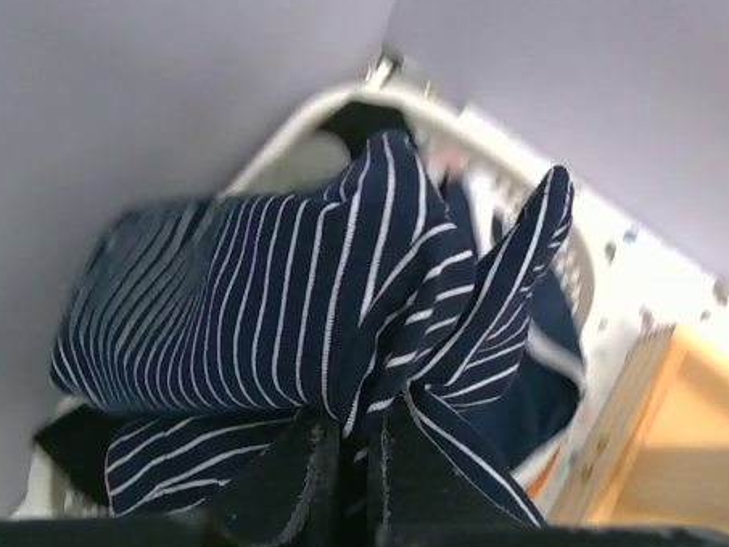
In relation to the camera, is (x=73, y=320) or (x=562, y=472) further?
(x=562, y=472)

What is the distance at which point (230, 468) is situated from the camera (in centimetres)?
13.2

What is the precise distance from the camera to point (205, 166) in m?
0.32

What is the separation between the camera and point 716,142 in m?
0.41

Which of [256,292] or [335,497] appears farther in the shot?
[256,292]

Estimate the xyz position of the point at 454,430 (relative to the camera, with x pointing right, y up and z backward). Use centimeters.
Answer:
(1.7, -2.9, -11.5)

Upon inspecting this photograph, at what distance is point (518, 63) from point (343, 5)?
0.16m

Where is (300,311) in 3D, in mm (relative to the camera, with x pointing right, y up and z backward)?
(-11, -7, -112)

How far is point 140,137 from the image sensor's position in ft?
0.80

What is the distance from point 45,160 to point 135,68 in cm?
4.1

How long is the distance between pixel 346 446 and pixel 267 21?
228mm

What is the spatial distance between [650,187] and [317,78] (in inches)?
10.73

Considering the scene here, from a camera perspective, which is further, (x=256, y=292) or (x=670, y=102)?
(x=670, y=102)

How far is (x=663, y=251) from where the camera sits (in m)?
0.52

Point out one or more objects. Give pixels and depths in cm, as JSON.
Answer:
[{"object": "pinstriped underwear", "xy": [266, 324], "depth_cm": 11.6}]

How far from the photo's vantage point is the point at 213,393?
125mm

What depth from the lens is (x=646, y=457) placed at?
40.5 cm

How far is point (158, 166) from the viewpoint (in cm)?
27.2
